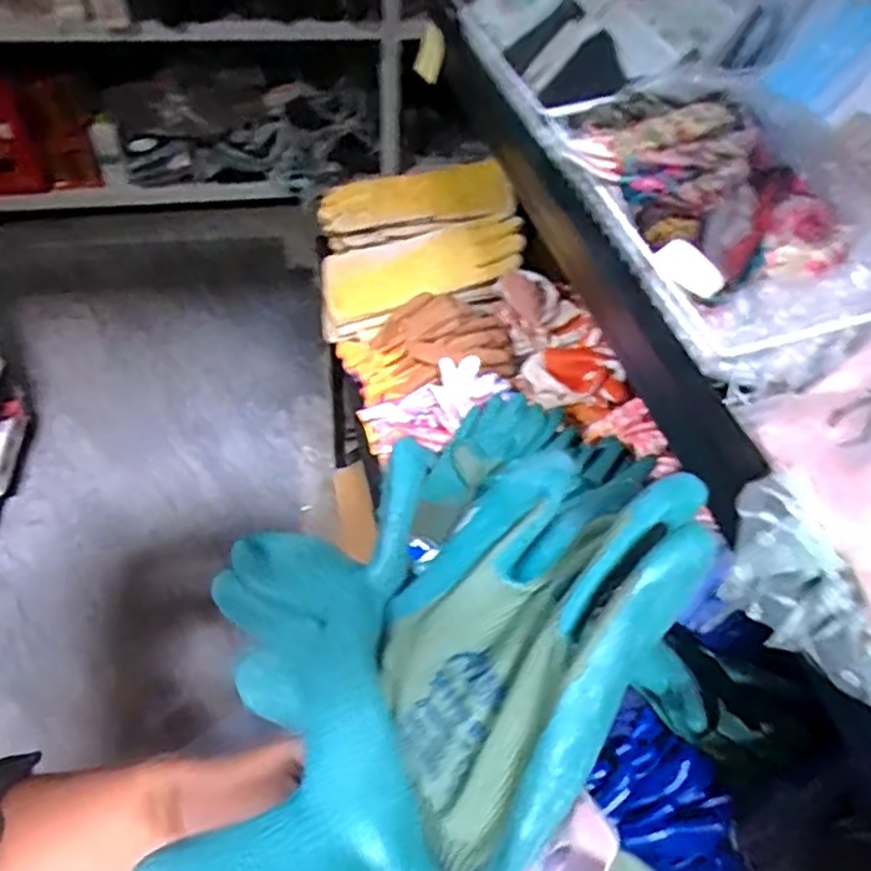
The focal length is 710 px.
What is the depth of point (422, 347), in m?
1.035
